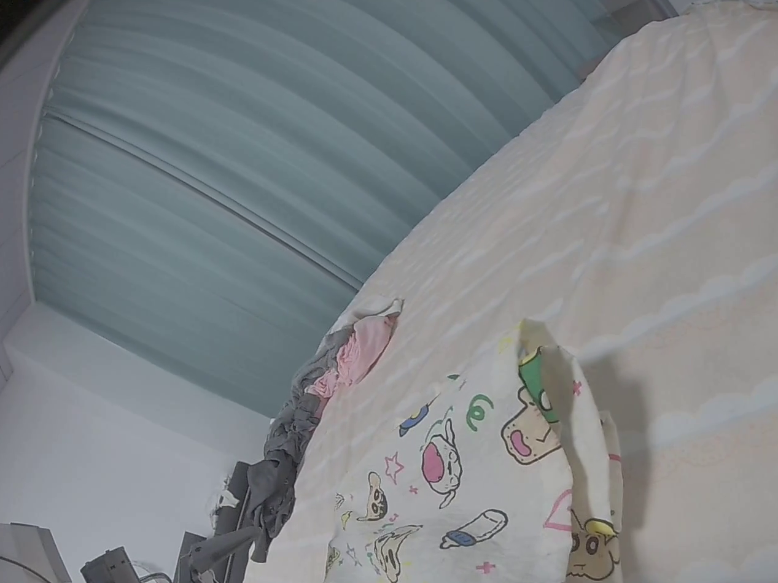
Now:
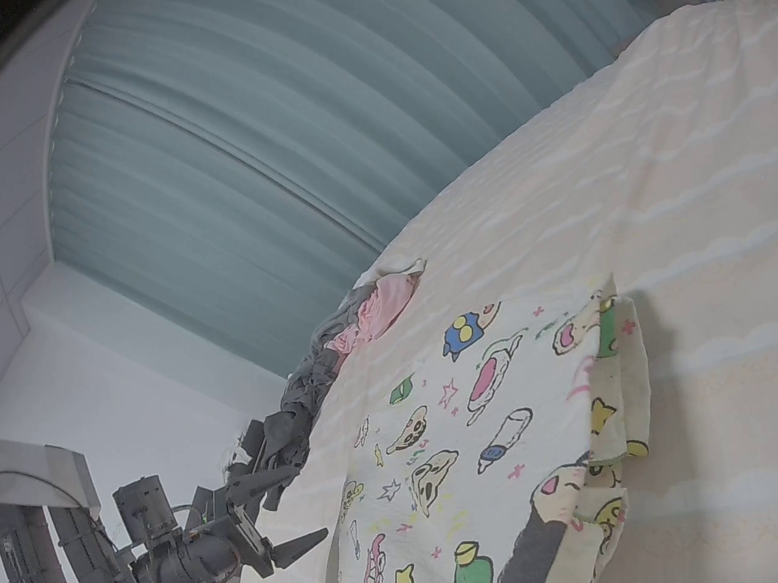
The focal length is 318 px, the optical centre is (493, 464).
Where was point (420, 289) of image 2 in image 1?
[399, 331]
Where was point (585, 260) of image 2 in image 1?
[569, 304]
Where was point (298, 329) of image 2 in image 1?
[281, 369]
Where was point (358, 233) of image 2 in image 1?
[336, 271]
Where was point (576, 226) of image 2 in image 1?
[556, 265]
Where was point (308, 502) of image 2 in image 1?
[298, 555]
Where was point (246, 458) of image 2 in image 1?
[233, 502]
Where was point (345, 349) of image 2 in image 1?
[326, 393]
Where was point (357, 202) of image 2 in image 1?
[334, 241]
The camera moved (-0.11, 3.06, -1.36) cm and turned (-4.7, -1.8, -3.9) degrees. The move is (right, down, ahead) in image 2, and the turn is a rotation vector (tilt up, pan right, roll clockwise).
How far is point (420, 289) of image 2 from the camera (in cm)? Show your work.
Same point in image 1: (399, 331)
Lens distortion: too large to triangulate
Depth ≈ 53.9 cm
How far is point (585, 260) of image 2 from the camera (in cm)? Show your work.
Same point in image 1: (569, 304)
Lens distortion: too large to triangulate
Depth ≈ 23.3 cm
